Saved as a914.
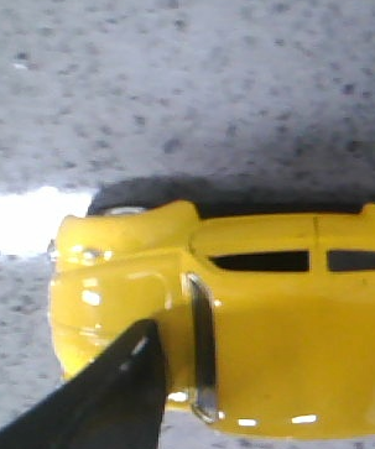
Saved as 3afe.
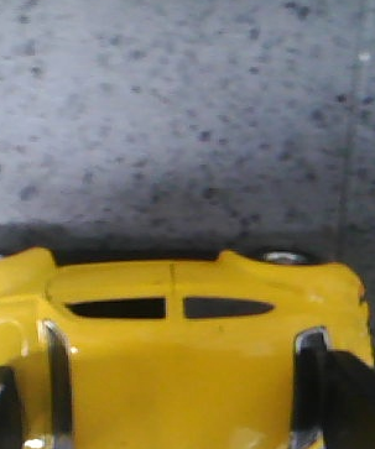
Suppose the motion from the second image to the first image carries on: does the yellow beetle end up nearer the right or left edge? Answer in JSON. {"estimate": "right"}
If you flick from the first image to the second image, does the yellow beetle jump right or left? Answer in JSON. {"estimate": "left"}
